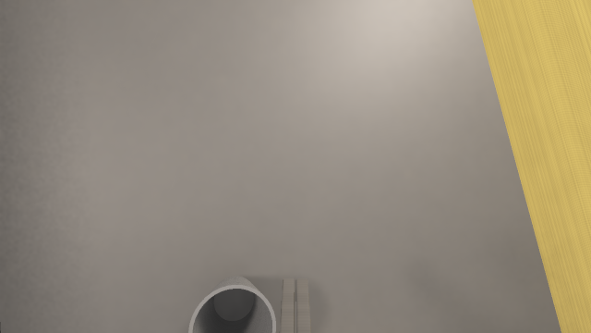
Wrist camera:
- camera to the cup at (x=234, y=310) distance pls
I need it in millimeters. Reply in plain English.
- Seen from the camera, the cup at (x=234, y=310) lies at a depth of 321 millimeters.
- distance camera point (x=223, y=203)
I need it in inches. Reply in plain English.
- The estimated depth of point (x=223, y=203) from the camera is 13.4 inches.
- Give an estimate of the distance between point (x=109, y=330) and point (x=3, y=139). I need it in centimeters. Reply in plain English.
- Between point (x=109, y=330) and point (x=3, y=139), the distance is 22.3 centimeters.
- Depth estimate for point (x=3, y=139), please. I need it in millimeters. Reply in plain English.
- Point (x=3, y=139) has a depth from the camera of 307 millimeters.
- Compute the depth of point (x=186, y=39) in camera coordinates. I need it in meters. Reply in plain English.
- The camera is separated from point (x=186, y=39) by 0.360 meters.
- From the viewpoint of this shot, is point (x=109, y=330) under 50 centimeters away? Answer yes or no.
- yes
